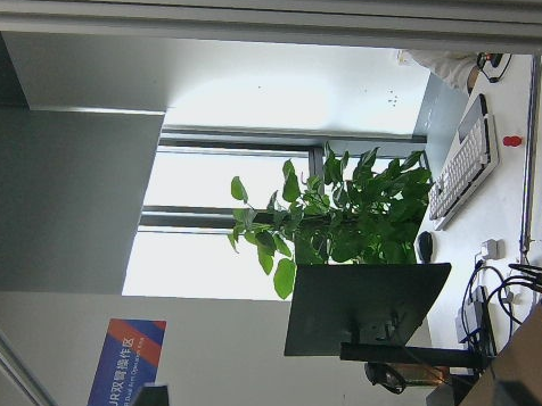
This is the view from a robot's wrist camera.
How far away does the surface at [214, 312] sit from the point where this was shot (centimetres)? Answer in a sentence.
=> Measured from the camera, the surface at [214, 312] is 288.1 cm away.
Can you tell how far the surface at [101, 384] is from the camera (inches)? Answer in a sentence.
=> In camera coordinates, the surface at [101, 384] has a depth of 102.1 in.
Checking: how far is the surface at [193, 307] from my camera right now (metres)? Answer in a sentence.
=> From where the picture was taken, the surface at [193, 307] is about 2.895 m away.
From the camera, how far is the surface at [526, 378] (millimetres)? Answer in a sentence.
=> The surface at [526, 378] has a depth from the camera of 856 mm.
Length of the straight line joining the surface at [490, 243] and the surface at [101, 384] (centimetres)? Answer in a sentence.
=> From the surface at [490, 243] to the surface at [101, 384] it is 209.3 cm.
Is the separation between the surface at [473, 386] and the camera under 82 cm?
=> No.
